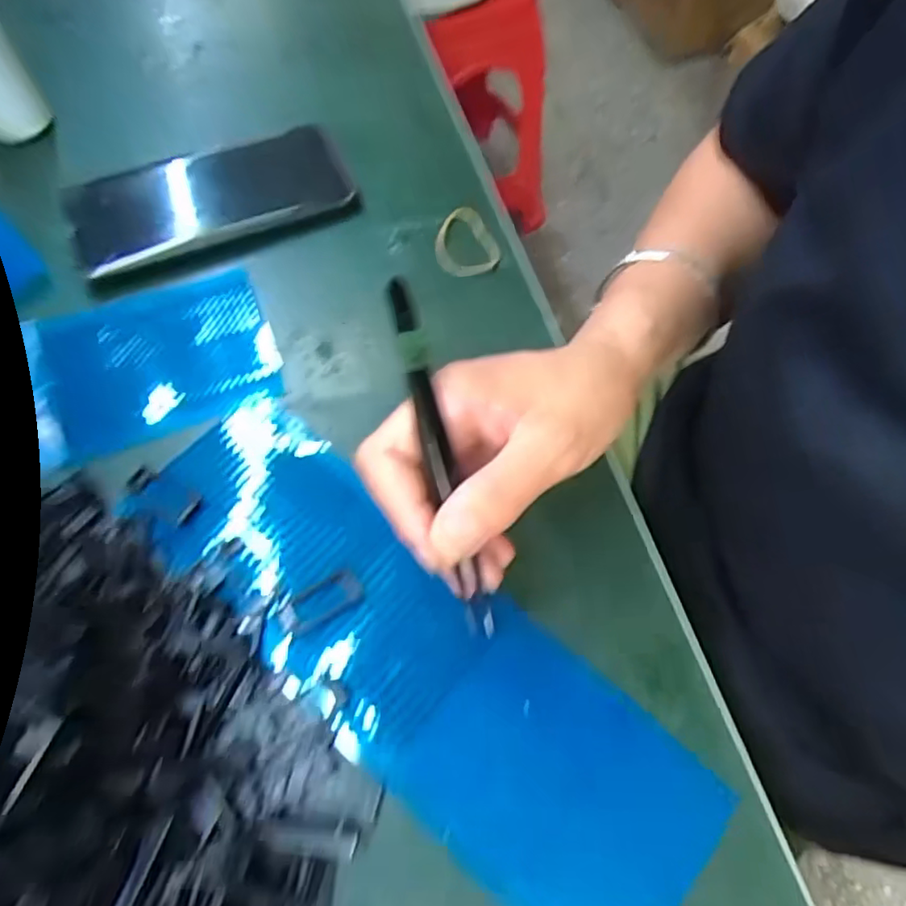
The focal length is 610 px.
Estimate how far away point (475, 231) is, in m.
0.357
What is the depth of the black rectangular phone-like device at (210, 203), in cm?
34.9
